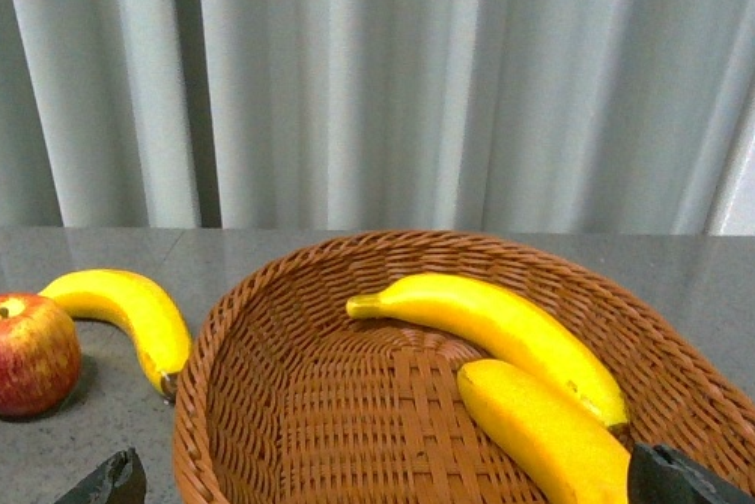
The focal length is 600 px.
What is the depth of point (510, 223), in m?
0.67
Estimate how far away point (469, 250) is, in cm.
42.5
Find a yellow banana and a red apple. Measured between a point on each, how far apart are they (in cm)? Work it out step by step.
Yellow banana: pixel (480, 312), depth ≈ 38.5 cm
Red apple: pixel (12, 351), depth ≈ 33.1 cm
Gap across the image ≈ 27.5 cm
Depth gap = 38.5 - 33.1 = 5.4 cm
Total distance = sqrt(gap across the image^2 + depth gap^2) = sqrt(27.5^2 + 5.4^2) = 28.0 cm
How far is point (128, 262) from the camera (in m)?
0.56
